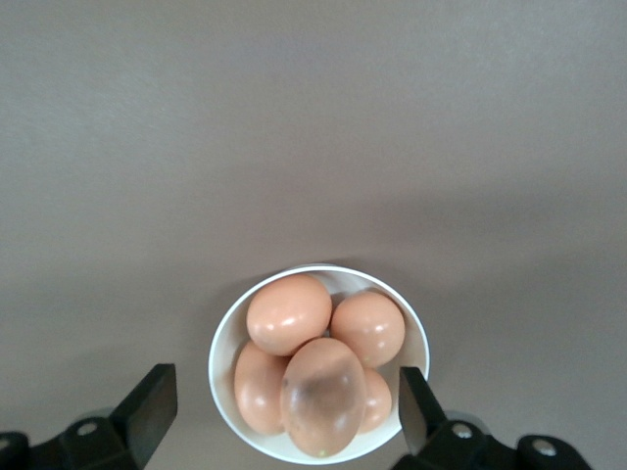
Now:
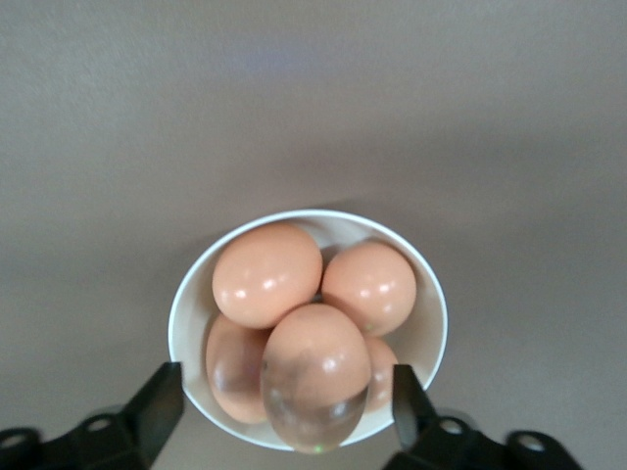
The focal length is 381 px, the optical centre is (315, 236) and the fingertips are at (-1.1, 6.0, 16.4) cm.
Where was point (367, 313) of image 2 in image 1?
[365, 348]
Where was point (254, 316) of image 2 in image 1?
[278, 345]
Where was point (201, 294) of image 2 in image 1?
[234, 327]
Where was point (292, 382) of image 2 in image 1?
[306, 396]
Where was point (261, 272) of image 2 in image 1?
[285, 311]
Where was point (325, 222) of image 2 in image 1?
[335, 274]
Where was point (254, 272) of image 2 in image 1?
[280, 311]
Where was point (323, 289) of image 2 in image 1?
[332, 326]
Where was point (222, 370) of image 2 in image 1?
[248, 389]
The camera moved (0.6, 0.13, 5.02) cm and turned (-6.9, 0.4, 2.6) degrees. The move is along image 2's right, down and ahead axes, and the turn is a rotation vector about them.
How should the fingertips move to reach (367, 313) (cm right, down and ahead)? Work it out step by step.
Match in image 1: (365, 348)
Lens distortion: small
Corrected for the turn = (365, 348) rotated by (6.9, -0.4, -2.6) degrees = (365, 297)
Shift in y = 297 - 313 = -16 px
Pixels from centre = 297 - 236 = 61 px
Depth = (focal length * move down - pixels from centre * move ahead) / shift = (381 * 0.13 - 61 * 5.02) / (-16) = (49.53 - 306.22) / (-16) = -256.69 / (-16) = 16.0 cm
Right of the camera = (x - centre x) * depth / focal length = (367 - 315) * 16.0 / 381 = 2.2 cm
Down from the camera = (y - centre y) * depth / focal length = (313 - 236) * 16.0 / 381 = 3.2 cm
Offset = (right, down, depth) - fingertips = (2.2, 3.2, 16.0) - (-1.1, 6.0, 16.4) = (3.3, -2.8, -0.4) cm
If I closed now, would that point be between the fingertips? no
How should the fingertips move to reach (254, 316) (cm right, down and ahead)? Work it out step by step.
Match in image 1: (278, 345)
Lens distortion: small
Corrected for the turn = (278, 345) rotated by (6.9, -0.4, -2.6) degrees = (280, 298)
Shift in x = 280 - 254 = 26 px
Pixels from centre = 280 - 315 = -35 px
Depth = (focal length * move right - pixels from centre * move ahead) / shift = (381 * 0.6 - (-35) * 5.02) / 26 = (228.6 - (-175.7)) / 26 = 404.3 / 26 = 15.6 cm
Right of the camera = (x - centre x) * depth / focal length = (254 - 315) * 15.6 / 381 = -2.5 cm
Down from the camera = (y - centre y) * depth / focal length = (316 - 236) * 15.6 / 381 = 3.3 cm
Offset = (right, down, depth) - fingertips = (-2.5, 3.3, 15.6) - (-1.1, 6.0, 16.4) = (-1.4, -2.7, -0.8) cm
If I closed now, would that point be between the fingertips? no
